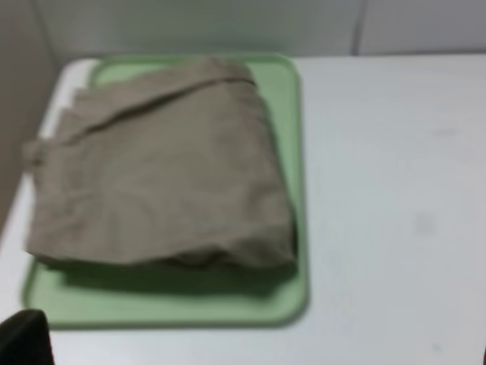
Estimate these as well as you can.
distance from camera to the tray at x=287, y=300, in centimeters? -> 50.2
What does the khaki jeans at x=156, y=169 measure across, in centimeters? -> 25.8
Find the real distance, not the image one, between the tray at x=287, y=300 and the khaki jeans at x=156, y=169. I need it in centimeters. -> 18.7
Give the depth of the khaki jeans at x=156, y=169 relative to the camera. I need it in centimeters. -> 56.0
